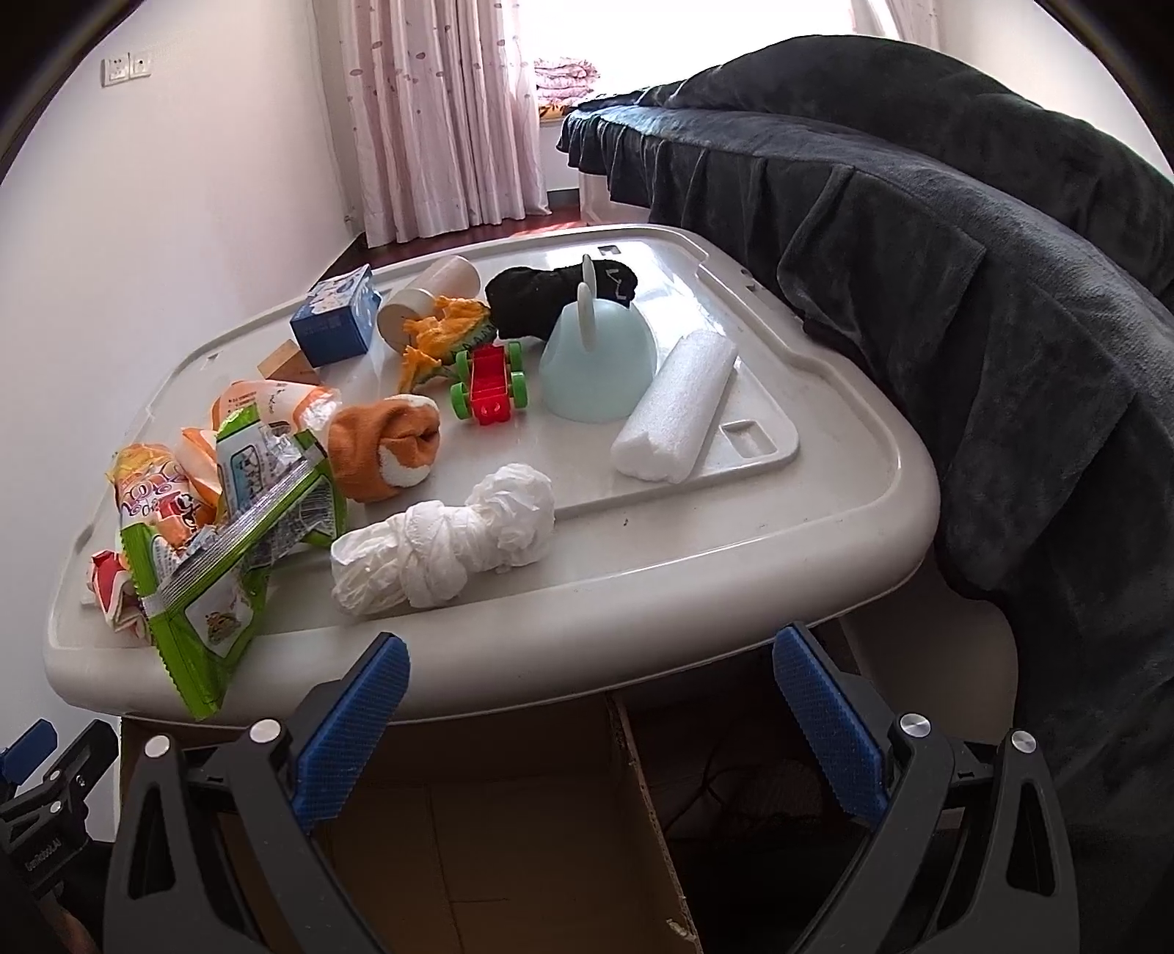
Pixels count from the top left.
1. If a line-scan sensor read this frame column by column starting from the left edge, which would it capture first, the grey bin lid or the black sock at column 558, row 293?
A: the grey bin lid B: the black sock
B
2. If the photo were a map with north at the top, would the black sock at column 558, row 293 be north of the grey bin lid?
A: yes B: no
A
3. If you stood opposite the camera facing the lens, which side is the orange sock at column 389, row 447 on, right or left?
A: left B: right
B
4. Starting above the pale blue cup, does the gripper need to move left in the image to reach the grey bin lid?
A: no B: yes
A
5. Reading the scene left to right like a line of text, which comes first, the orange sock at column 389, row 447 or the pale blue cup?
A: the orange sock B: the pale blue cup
A
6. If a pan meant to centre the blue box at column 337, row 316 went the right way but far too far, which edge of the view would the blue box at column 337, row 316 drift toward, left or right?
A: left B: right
B
